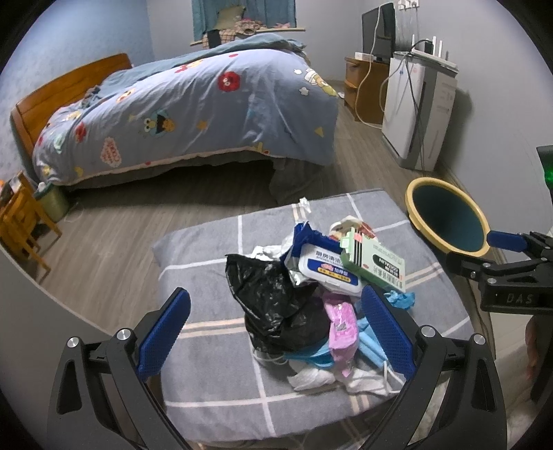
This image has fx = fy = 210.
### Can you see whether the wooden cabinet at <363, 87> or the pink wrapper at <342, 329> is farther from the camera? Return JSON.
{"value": "wooden cabinet"}

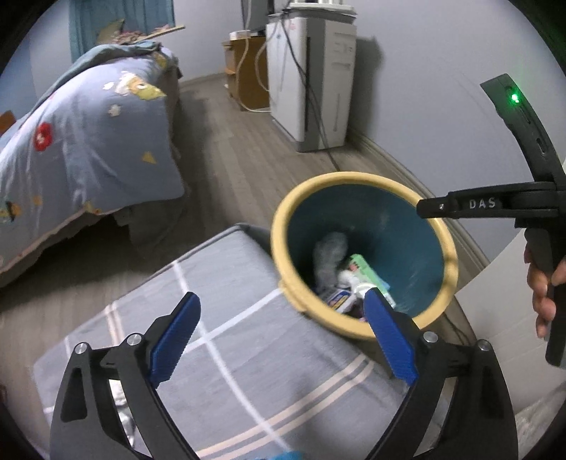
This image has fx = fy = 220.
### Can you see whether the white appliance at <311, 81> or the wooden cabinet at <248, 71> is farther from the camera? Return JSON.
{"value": "wooden cabinet"}

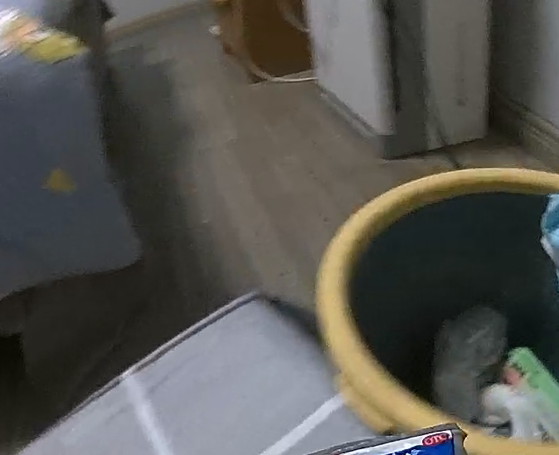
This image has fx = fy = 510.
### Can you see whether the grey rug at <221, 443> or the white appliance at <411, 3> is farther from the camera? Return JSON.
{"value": "white appliance"}

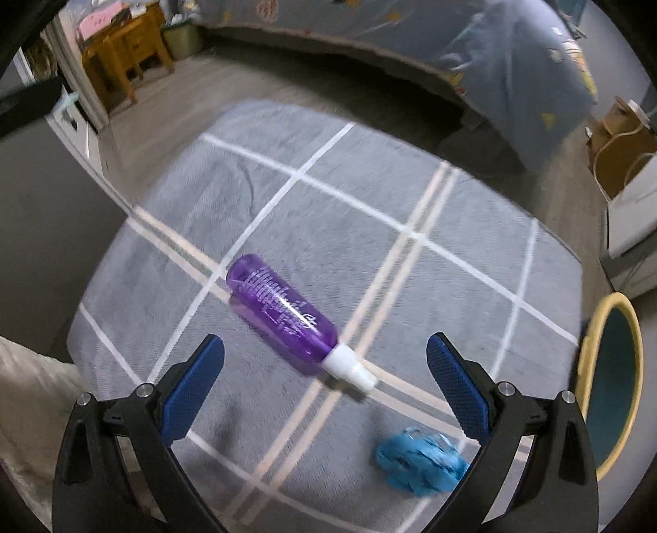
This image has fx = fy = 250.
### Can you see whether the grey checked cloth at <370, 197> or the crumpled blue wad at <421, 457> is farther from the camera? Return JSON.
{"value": "grey checked cloth"}

